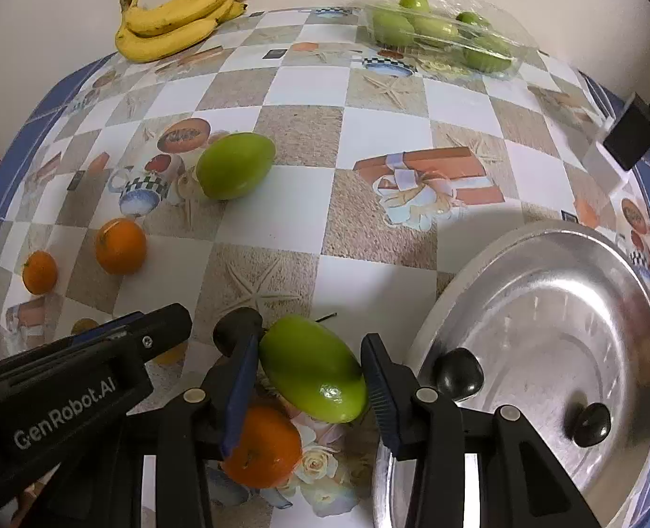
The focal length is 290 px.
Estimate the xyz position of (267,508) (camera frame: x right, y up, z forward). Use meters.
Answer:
(-0.028, -0.132, 0.113)

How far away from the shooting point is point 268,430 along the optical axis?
10.6 cm

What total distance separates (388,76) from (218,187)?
18.1cm

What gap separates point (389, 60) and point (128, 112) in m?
0.28

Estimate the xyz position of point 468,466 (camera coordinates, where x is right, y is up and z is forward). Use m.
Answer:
(0.081, -0.109, 0.115)

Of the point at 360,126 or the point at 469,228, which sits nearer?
the point at 469,228

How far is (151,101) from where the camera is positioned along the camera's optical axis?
0.23 metres

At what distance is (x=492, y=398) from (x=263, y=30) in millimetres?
425

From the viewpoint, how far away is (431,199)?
0.559 feet

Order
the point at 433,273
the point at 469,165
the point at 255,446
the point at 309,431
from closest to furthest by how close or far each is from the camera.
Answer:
the point at 255,446, the point at 309,431, the point at 433,273, the point at 469,165

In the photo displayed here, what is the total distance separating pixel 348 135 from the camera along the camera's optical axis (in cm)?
19.1

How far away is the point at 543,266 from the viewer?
13.8cm

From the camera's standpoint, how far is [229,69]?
23.5cm

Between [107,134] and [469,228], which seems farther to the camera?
[107,134]

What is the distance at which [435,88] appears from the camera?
0.685ft

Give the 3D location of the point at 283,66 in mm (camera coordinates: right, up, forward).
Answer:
(-36, 189, 228)

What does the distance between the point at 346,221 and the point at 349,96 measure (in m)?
0.12

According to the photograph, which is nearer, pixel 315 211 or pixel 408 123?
pixel 315 211

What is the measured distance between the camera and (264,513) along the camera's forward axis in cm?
11.2

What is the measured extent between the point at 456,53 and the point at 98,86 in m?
0.49

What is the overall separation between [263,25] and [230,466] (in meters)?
0.44

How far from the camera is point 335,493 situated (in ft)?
0.38

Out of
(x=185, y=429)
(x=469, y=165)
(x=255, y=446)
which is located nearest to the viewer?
(x=185, y=429)
